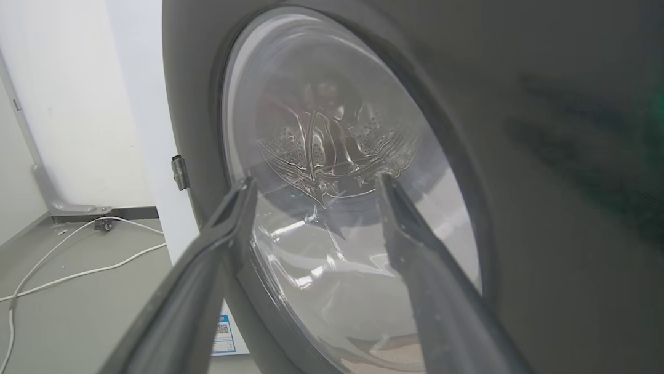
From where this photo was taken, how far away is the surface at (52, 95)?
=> The camera is 90.0 centimeters from the surface at (52, 95).
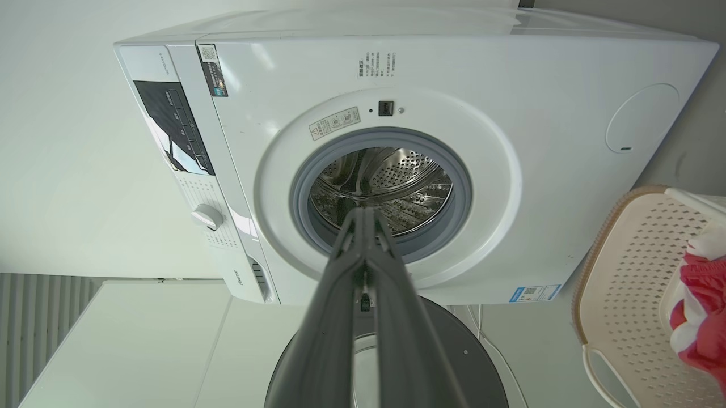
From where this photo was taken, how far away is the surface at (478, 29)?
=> The camera is 37.0 centimeters from the surface at (478, 29).
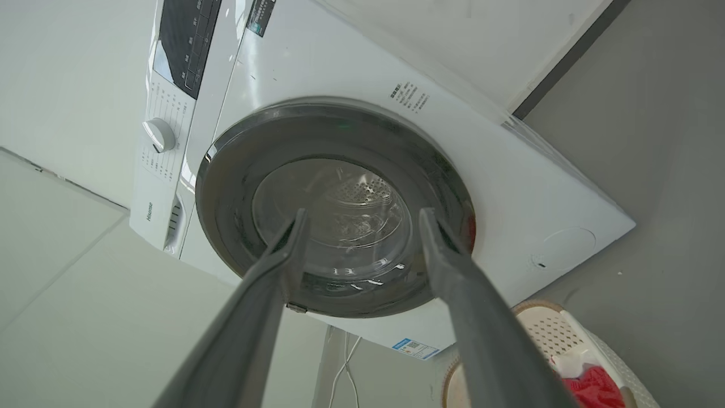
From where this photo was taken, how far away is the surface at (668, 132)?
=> The camera is 52.5 centimeters from the surface at (668, 132).
